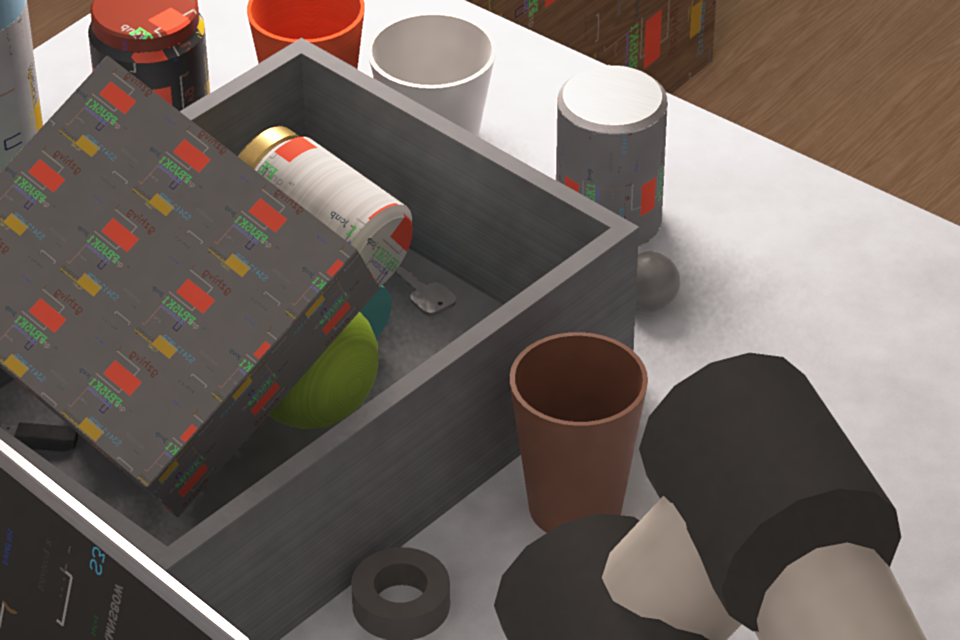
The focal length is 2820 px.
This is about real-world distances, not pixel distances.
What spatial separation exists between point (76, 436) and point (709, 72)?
1.946m

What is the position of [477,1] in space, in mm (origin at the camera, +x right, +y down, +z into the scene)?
(-3, -350, 3102)

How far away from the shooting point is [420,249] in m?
1.920

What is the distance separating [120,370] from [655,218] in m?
0.457

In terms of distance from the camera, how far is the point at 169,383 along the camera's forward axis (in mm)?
1613

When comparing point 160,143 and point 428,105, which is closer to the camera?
point 160,143

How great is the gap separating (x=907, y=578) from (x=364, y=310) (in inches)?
15.23

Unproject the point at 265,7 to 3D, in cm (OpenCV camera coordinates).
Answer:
(-15.3, -22.2, 200.6)

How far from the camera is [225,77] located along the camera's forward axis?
208.3cm

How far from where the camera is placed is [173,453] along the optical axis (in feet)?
5.240

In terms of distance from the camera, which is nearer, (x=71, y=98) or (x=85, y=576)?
(x=85, y=576)

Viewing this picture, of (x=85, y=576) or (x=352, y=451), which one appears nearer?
(x=85, y=576)

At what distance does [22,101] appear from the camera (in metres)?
1.910

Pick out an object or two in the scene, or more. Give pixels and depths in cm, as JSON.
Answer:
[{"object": "can", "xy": [614, 142], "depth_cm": 186.1}]

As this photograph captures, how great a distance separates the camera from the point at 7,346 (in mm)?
1640

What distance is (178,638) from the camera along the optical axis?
1.438 m

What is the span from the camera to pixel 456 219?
1.873 m

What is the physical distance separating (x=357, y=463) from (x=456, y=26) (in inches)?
18.57
